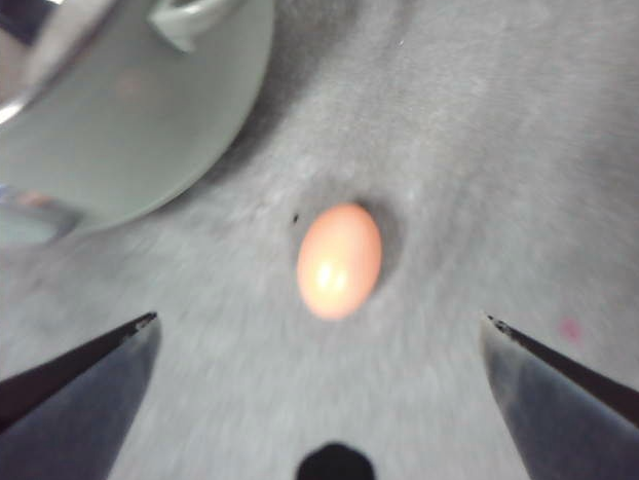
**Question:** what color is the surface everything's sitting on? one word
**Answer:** Grey

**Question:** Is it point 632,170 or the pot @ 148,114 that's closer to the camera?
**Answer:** The pot @ 148,114

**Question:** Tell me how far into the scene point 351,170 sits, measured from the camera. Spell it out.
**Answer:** Two hundred seventy-two millimetres

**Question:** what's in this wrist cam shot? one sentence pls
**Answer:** A brown egg lies on a grey surface between the gripper's two fingers, with part of a grey-green pot with a handle at the upper left.

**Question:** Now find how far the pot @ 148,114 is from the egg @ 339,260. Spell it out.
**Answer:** One hundred ten millimetres

